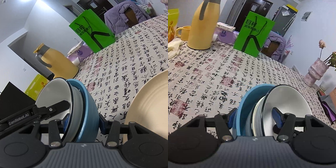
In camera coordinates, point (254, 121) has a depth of 11.4cm.
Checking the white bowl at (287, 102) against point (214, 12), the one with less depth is the white bowl at (287, 102).
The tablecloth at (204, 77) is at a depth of 31.1cm.
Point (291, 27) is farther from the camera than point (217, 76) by 205.5cm.
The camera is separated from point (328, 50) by 95.3cm.
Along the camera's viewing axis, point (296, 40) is 193.3cm out.
